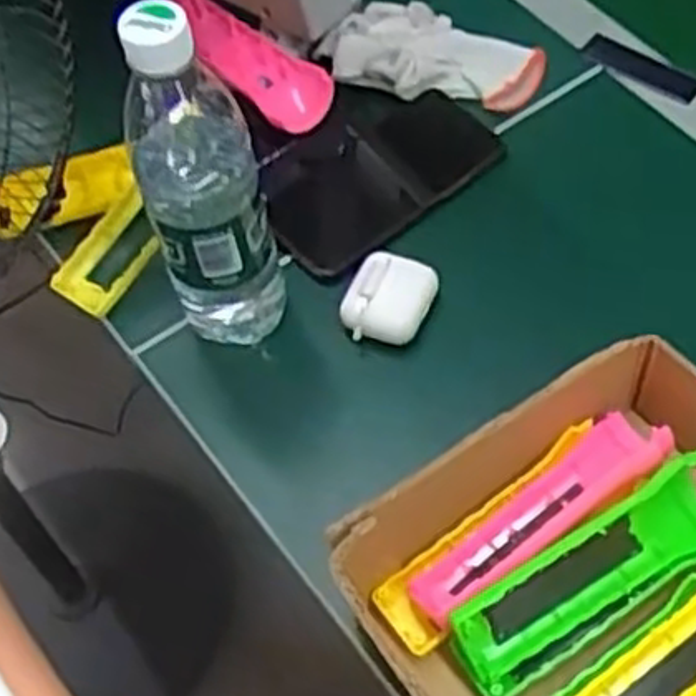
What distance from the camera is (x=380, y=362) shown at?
68.6cm

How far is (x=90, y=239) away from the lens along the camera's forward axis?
73.4cm

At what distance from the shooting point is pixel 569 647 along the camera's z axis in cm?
54.0

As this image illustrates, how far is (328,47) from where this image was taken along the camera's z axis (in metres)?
0.817

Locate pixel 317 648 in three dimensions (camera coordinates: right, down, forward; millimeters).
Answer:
(-39, 386, 1378)

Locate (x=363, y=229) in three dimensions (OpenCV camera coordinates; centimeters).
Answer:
(1.2, -8.3, 76.9)

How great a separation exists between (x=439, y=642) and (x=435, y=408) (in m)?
0.157

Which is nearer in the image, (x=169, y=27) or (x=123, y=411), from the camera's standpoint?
(x=169, y=27)

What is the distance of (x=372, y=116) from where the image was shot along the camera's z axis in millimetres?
799

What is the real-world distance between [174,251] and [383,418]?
0.160 m

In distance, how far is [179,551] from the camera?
58.25 inches

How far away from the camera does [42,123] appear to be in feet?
3.129

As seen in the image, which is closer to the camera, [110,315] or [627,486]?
[627,486]

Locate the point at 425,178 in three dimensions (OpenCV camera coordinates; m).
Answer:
(0.054, -0.117, 0.757)

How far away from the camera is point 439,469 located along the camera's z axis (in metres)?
0.543

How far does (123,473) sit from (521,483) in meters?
1.085

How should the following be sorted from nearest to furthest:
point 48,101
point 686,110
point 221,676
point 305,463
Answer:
point 305,463, point 686,110, point 48,101, point 221,676

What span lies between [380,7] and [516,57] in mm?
113

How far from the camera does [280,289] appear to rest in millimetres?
709

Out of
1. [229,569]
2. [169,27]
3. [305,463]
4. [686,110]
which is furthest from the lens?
[229,569]

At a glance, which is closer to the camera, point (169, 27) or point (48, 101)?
point (169, 27)

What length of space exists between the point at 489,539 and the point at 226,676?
835mm

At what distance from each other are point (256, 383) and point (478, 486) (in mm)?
185
